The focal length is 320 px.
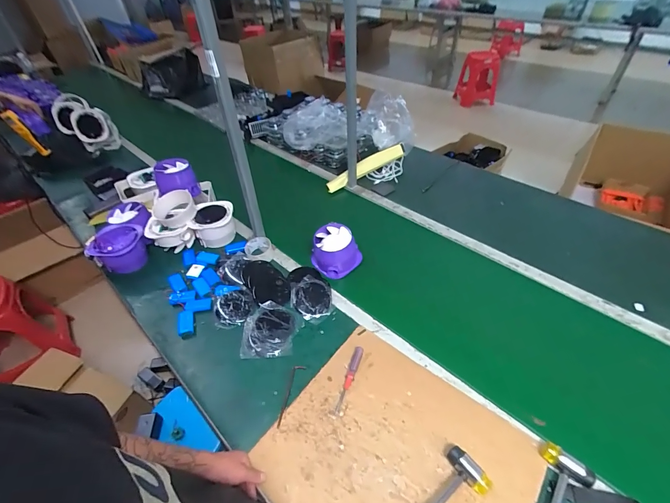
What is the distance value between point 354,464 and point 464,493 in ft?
0.668

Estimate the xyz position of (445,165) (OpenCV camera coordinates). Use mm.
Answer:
(469, -363, 1378)

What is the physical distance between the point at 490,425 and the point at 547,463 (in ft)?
0.353

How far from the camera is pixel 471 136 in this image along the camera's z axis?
236.0cm

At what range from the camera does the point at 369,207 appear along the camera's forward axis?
1.250 metres

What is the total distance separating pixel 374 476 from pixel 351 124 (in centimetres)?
113.0

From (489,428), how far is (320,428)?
0.346 meters

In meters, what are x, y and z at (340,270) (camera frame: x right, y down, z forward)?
(0.018, 0.058, 0.974)

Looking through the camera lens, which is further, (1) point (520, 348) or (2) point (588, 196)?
(2) point (588, 196)

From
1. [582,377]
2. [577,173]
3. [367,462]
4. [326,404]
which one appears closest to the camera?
[367,462]

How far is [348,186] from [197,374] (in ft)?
2.772

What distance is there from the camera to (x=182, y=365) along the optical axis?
2.542ft

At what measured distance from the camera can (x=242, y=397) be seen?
72.7 centimetres

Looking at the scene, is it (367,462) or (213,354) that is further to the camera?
(213,354)

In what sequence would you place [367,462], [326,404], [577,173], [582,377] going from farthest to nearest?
[577,173] > [582,377] > [326,404] > [367,462]

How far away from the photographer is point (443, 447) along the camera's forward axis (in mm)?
641

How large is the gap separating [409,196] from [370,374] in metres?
0.773

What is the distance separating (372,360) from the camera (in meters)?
0.767

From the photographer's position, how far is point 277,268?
100.1 cm

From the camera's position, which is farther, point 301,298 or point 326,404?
point 301,298

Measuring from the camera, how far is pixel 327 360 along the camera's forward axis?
77.4 cm

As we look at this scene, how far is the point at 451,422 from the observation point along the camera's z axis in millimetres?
675

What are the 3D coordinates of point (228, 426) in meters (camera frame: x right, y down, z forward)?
(-0.222, 0.363, 0.673)
